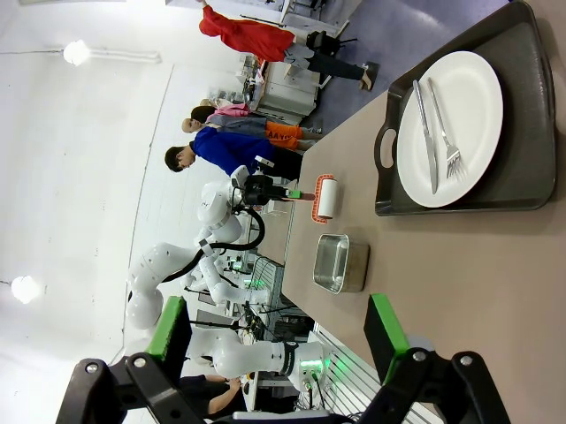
Order the roller located at (325, 197) and the plate located at (469, 116) by distance to the camera: which is closest?
Of the roller located at (325, 197) and the plate located at (469, 116), the one in front from the camera's view is the plate.
The point at (270, 291) vs the point at (106, 288), which is nearer the lens?
In this photo, of the point at (270, 291) and the point at (106, 288), the one closer to the camera is the point at (270, 291).
Does the point at (560, 176) or the point at (156, 382) sit farther from the camera?
Given the point at (560, 176) and the point at (156, 382), the farther one from the lens is the point at (560, 176).
Give an estimate of the distance between the roller located at (325, 197) and the plate located at (469, 116).
Straight-line distance, the roller located at (325, 197) to the plate located at (469, 116): 0.483 m.
I'd like to know which is nearer the camera: the point at (489, 140) or the point at (74, 205).
Between the point at (489, 140) and the point at (74, 205), the one closer to the camera is the point at (489, 140).
Tell me the distance from the viewpoint to the point at (348, 38).
The depth of the point at (348, 38) is 3.108 m.
Any idea how far the point at (106, 288) is from the point at (156, 382)?
The distance separating the point at (106, 288) and the point at (156, 382) is roughly 5.129 m.
